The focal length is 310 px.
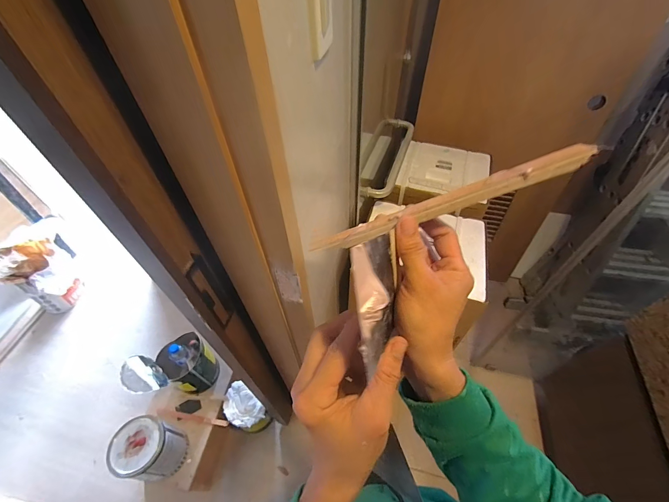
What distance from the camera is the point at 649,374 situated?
85.1 cm

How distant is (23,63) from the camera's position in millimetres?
225

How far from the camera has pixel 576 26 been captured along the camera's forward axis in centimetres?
103.7

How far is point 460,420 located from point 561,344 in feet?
4.259

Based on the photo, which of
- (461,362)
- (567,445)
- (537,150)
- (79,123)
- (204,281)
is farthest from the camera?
(461,362)

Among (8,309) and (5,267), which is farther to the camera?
(8,309)

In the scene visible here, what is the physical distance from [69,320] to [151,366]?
1110mm

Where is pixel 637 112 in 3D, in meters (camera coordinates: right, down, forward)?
(1.210, -0.553, 1.221)

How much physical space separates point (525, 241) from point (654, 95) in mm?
796

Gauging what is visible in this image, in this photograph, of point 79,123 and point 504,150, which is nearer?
point 79,123

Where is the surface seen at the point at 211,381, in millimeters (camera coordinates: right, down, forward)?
(-502, 528, 1241)

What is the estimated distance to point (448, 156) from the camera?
1.232 m

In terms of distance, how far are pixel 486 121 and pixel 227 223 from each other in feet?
4.506

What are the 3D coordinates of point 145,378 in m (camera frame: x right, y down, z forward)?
(-0.632, 0.426, 1.019)

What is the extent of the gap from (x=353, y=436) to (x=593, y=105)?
5.228ft

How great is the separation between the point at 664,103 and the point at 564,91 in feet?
1.015

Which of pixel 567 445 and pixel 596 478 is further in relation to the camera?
pixel 567 445

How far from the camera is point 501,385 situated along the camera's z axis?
57.49 inches

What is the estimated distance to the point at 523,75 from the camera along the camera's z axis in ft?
3.962

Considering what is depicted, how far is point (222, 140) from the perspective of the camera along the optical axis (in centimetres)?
31.3

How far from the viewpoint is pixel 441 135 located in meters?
1.434

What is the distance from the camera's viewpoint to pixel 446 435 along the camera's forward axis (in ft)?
0.919

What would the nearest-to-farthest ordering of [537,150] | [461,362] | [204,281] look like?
[204,281] → [537,150] → [461,362]
